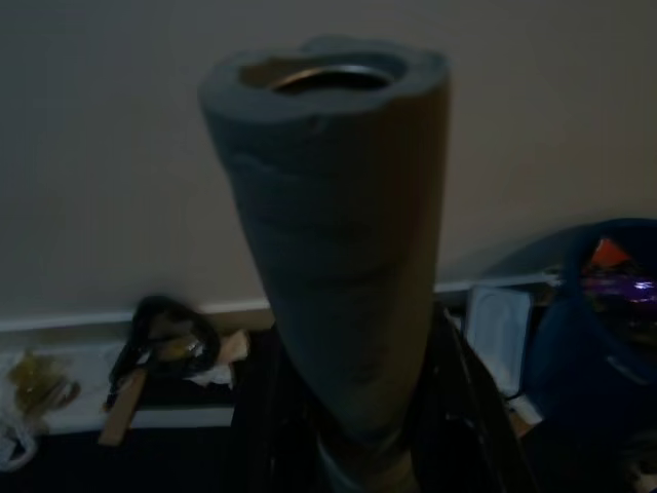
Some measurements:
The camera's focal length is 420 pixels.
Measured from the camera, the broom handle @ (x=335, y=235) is 2.5 inches away.
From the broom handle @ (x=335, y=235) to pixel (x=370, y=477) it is 2.0 inches.
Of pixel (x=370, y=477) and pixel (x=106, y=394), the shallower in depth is pixel (x=370, y=477).
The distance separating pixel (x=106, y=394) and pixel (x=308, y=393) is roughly 28.8 inches.
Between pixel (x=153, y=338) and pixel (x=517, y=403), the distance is 23.2 inches.
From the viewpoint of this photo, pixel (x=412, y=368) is 2.7 inches away.
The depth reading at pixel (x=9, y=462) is 24.3 inches.
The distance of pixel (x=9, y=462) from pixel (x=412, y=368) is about 31.4 inches.
